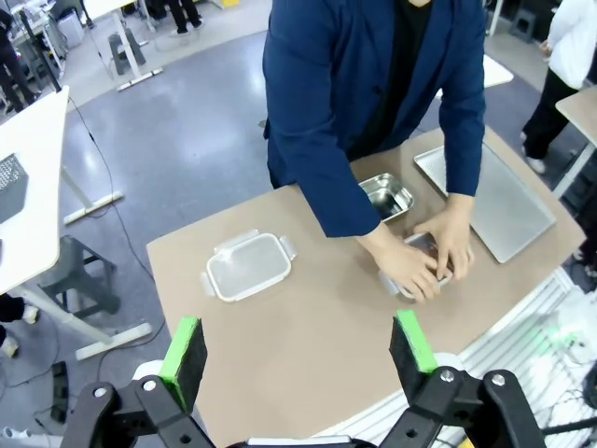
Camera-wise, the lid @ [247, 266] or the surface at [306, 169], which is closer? the surface at [306, 169]
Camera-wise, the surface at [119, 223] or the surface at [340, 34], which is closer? the surface at [340, 34]
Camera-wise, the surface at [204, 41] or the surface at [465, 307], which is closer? the surface at [465, 307]
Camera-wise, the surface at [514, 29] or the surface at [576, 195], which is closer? the surface at [576, 195]
